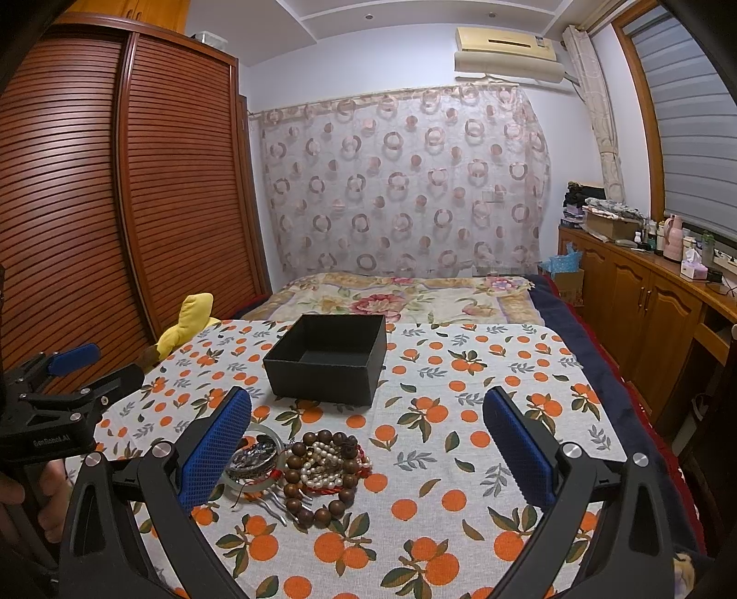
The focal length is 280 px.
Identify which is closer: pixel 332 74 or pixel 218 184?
pixel 218 184

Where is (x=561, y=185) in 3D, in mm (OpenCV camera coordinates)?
(1555, -1000, 1706)

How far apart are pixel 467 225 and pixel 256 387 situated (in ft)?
6.761

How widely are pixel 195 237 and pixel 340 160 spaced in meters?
1.437

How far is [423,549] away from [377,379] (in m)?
0.213

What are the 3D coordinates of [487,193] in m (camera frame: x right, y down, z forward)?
(0.918, -0.889, 1.889)

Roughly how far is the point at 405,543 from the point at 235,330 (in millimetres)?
499

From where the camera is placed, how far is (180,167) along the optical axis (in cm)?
85.2

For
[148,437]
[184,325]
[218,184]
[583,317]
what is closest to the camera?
[148,437]

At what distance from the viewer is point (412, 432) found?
0.270m

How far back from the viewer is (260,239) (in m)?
2.210

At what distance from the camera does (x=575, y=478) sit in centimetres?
4.9

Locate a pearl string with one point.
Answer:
(322,466)

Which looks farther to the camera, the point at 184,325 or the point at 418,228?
the point at 418,228

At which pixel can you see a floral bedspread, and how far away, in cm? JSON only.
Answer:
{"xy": [405, 295], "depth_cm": 137.1}

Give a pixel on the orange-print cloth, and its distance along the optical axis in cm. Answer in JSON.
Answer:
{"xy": [460, 438], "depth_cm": 25.2}

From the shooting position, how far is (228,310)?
123.4 cm

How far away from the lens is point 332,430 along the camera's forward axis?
0.283 meters

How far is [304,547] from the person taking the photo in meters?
0.160

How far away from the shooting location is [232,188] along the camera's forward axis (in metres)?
1.217
